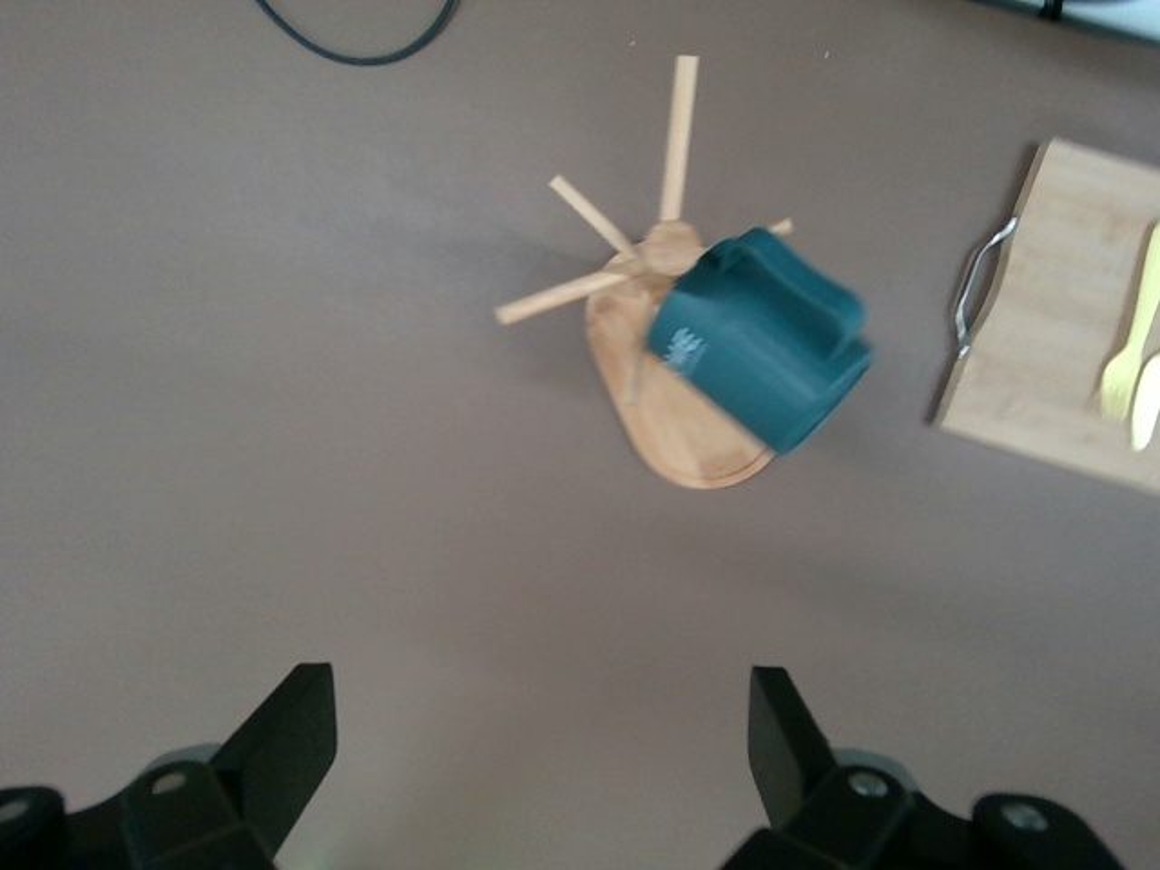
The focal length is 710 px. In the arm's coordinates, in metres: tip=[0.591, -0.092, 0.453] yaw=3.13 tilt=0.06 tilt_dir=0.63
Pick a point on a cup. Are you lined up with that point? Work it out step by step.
Cup: at (762, 347)
Where the gripper would land: (597, 450)
Gap right in the image ≈ 0.089 m
Gap up in the image ≈ 0.084 m
Image right, in the arm's axes = (cos(yaw), sin(yaw)) = (cos(3.13), sin(3.13)) = (-1.000, 0.012)
Image up, in the arm's axes = (-sin(yaw), cos(yaw)) = (-0.012, -1.000)
Move = gap right × image right + gap up × image up = 0.089 × (-1.000, 0.012) + 0.084 × (-0.012, -1.000) = (-0.090, -0.083) m
Target = tip + move = (0.591, -0.092) + (-0.090, -0.083) = (0.501, -0.175) m
Length of the move = √((-0.090)² + (-0.083)²) = 0.122 m
Lined up (within 0.02 m)? 0.122 ≥ 0.02, so no
